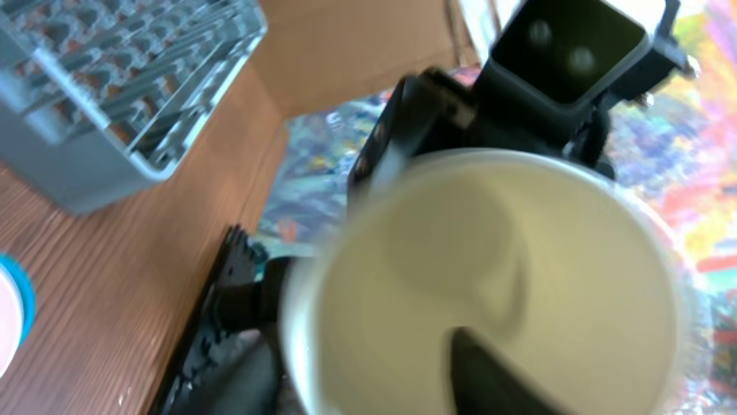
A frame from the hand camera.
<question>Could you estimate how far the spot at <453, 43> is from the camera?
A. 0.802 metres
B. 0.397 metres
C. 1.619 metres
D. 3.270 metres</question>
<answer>A.</answer>
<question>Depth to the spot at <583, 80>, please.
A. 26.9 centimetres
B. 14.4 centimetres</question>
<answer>B.</answer>
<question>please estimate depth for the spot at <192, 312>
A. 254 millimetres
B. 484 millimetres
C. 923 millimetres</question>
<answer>B.</answer>
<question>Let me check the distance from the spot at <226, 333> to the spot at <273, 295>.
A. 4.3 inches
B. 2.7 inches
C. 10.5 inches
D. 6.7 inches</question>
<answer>A.</answer>
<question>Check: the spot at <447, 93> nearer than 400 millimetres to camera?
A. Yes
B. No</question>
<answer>A.</answer>
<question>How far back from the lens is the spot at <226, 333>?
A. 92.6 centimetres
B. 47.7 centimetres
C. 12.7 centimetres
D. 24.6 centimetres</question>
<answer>B.</answer>
